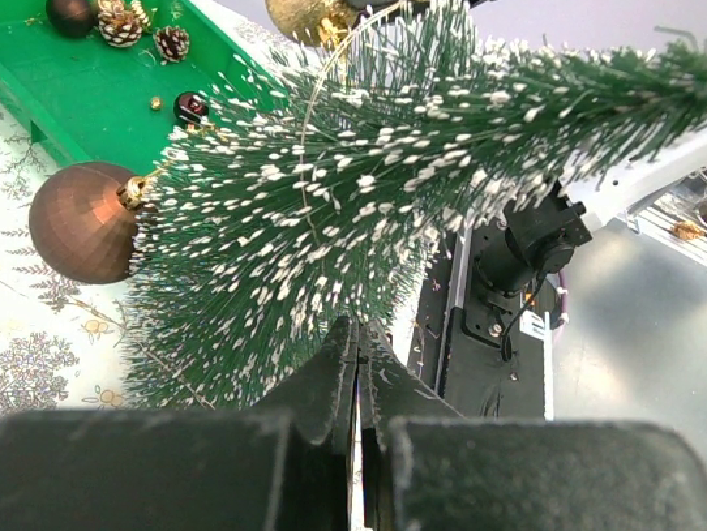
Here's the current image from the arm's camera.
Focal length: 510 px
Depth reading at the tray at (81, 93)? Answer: Roughly 0.530 m.
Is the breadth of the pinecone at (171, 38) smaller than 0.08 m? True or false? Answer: true
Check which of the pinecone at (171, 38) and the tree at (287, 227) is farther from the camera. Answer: the pinecone
